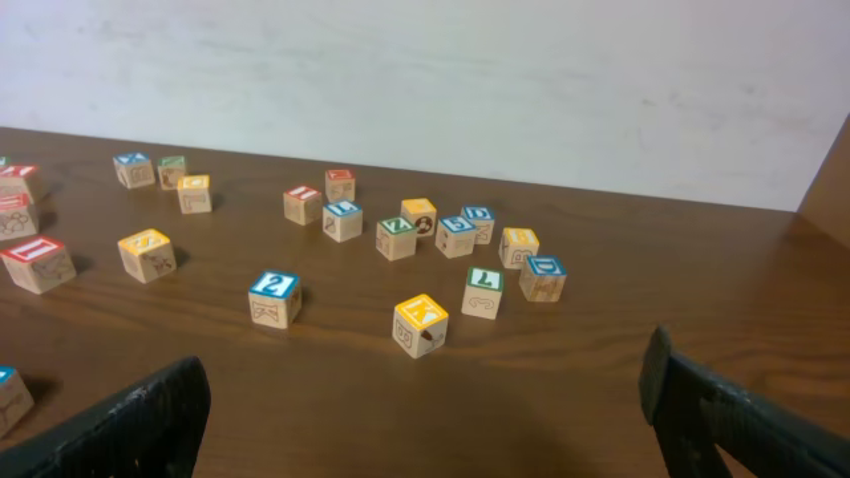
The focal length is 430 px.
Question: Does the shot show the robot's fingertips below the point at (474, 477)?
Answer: No.

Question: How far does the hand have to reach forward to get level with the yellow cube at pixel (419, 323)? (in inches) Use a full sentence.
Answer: The approach depth from the fingertips to the yellow cube at pixel (419, 323) is about 7.3 inches.

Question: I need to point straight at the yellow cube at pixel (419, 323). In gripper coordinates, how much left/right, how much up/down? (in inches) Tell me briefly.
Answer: It's 0.1 inches left and 4.5 inches down.

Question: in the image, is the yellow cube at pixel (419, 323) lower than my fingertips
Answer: No.

